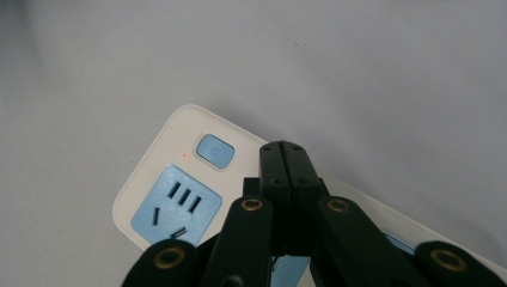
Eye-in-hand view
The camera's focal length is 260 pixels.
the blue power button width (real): 1.1 centimeters
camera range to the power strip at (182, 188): 11.9 centimeters
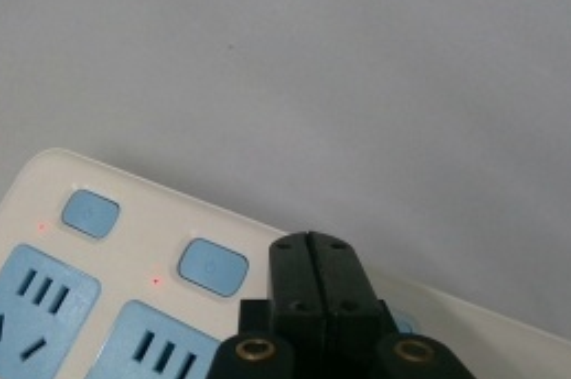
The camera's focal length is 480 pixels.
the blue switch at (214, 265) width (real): 1.1 centimeters
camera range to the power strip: 12.6 centimeters
